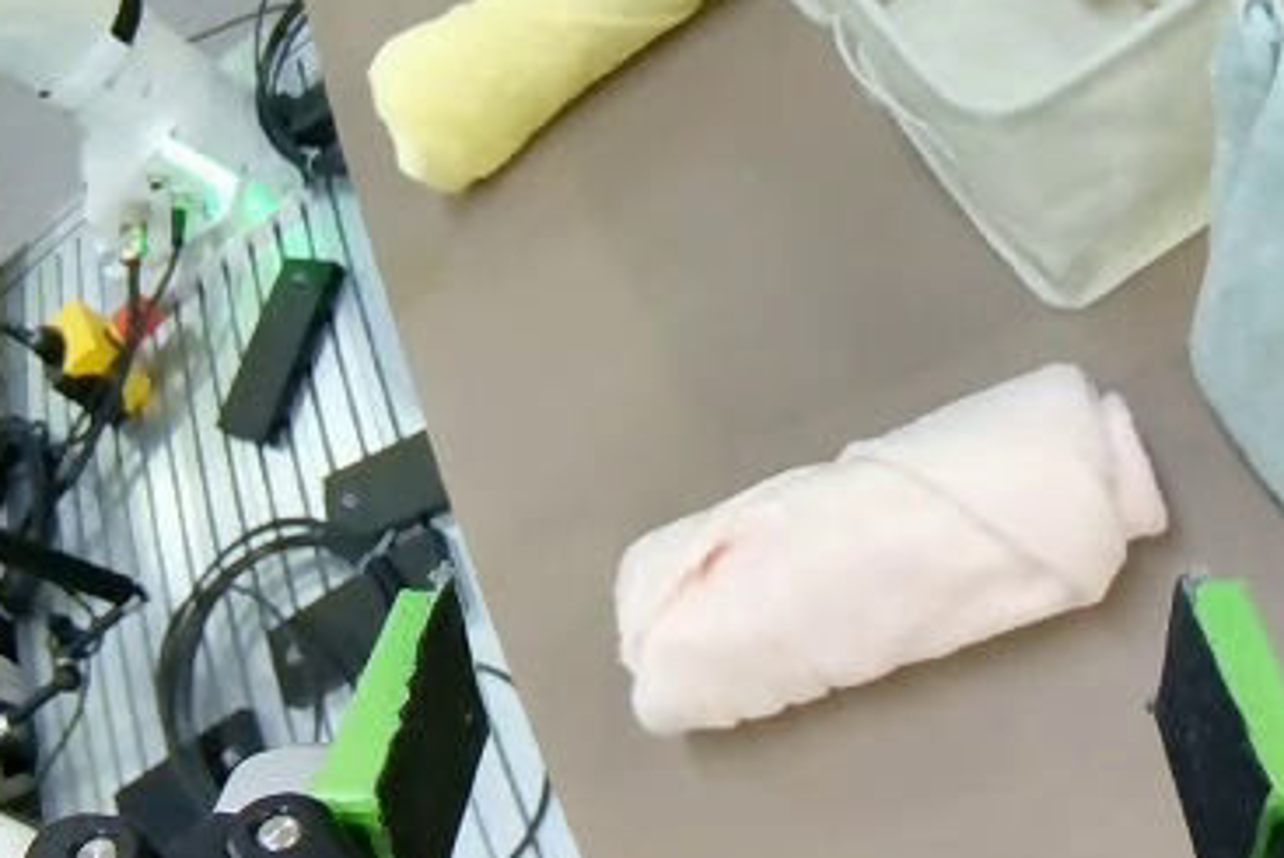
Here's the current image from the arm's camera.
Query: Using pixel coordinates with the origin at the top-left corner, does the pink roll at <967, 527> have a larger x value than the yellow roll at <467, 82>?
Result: yes
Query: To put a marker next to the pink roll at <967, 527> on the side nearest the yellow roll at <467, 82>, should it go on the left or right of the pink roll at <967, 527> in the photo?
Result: left
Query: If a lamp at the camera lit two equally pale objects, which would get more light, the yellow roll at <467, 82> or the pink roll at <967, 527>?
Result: the pink roll
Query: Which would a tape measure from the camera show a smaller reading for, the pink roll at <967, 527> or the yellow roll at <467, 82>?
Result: the pink roll
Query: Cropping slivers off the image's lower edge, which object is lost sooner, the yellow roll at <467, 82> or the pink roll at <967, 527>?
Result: the pink roll
